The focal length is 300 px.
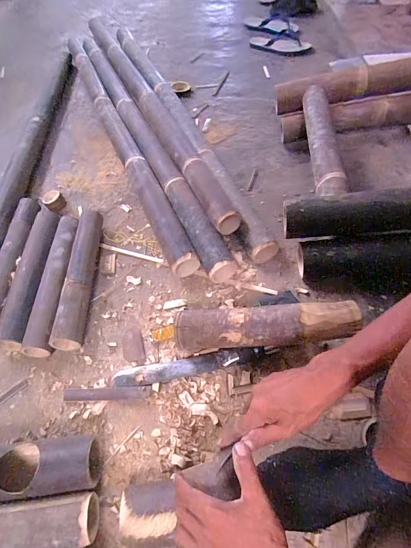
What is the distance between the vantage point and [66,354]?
1.959 feet

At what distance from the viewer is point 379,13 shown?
1.619 metres

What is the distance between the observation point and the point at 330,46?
152.5cm

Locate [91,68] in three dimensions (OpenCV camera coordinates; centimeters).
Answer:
(-44.6, -79.2, 119.1)

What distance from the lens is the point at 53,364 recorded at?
586 mm

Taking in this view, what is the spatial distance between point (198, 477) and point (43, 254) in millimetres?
613

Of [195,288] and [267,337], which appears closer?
[267,337]

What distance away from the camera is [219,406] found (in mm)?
539

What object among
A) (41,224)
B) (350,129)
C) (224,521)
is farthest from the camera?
(350,129)

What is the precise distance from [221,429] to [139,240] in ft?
1.625

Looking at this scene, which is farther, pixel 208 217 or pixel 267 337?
pixel 208 217

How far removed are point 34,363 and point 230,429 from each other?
1.338 feet

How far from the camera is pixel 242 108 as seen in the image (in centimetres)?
115.9

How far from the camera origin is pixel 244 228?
705mm

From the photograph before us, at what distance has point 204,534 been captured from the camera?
0.329 m

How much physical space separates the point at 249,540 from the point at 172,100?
3.783ft

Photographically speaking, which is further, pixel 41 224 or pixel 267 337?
pixel 41 224

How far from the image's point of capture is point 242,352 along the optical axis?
0.572m

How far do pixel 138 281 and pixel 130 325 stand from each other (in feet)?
0.389

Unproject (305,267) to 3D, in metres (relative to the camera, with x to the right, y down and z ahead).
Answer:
(0.218, -0.011, 0.673)

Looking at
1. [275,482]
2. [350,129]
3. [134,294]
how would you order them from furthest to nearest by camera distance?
1. [350,129]
2. [134,294]
3. [275,482]

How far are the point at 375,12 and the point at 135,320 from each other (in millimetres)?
1998

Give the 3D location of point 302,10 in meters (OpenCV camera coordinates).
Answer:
(0.489, -1.337, 1.622)
